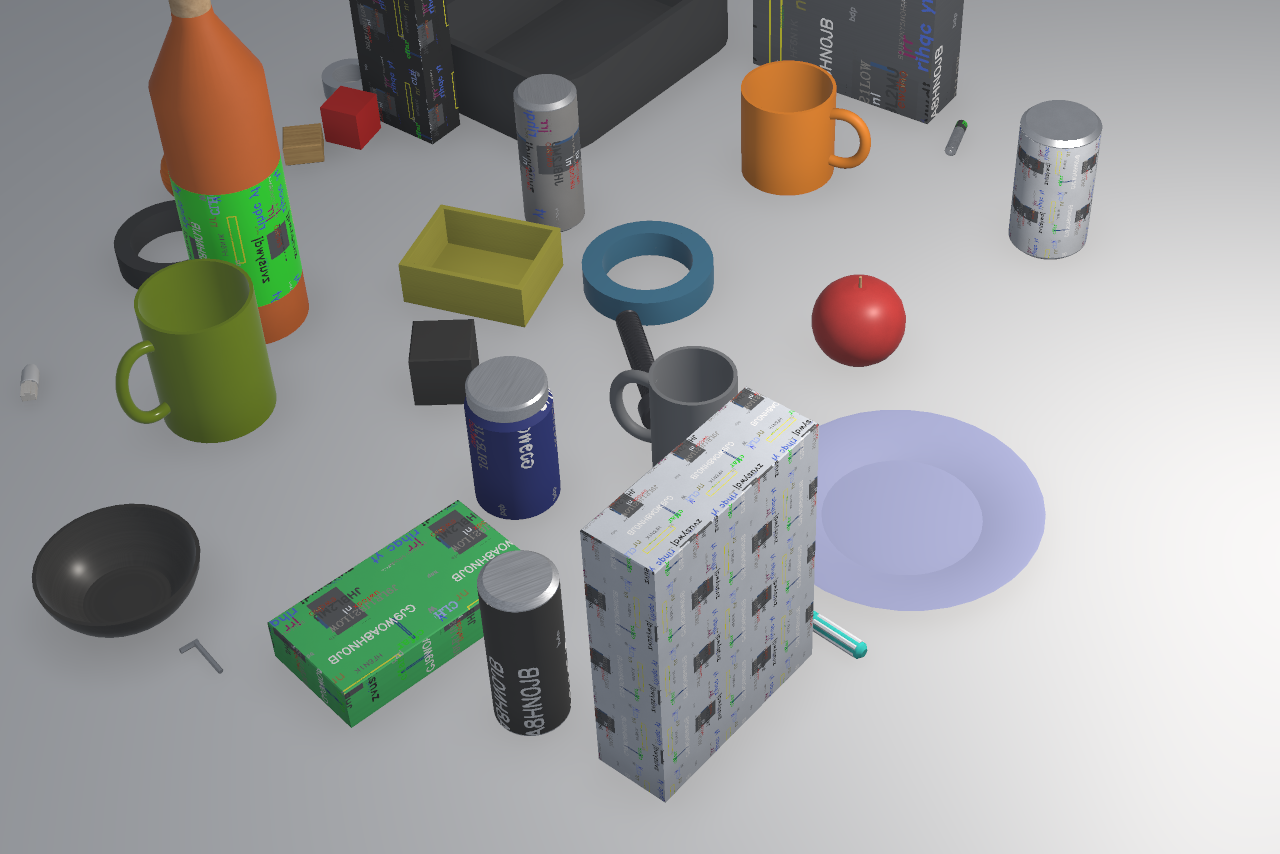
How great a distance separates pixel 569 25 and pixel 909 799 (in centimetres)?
97.0

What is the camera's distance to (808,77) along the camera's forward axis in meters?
1.818

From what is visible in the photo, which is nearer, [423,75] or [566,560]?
[566,560]

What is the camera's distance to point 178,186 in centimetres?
159.6

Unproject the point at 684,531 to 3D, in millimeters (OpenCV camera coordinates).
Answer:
(26, 62, 1214)

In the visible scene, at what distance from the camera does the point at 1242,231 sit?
1.754 metres

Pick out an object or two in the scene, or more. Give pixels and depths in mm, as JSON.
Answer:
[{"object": "can", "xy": [1054, 179], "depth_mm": 1674}, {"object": "bowl", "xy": [117, 570], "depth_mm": 1506}]

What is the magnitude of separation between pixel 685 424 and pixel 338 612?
28.3 centimetres

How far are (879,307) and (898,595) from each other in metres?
0.261

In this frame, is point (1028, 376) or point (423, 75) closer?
point (1028, 376)

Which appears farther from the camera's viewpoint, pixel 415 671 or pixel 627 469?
pixel 627 469

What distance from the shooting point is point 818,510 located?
1524 millimetres

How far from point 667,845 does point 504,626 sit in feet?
0.577

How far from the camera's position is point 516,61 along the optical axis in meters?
1.981

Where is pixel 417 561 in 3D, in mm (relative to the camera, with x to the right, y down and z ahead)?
(-158, 95, 1457)

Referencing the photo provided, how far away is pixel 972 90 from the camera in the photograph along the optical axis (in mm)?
1922

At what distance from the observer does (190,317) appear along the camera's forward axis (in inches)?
64.15

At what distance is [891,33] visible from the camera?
6.057 feet
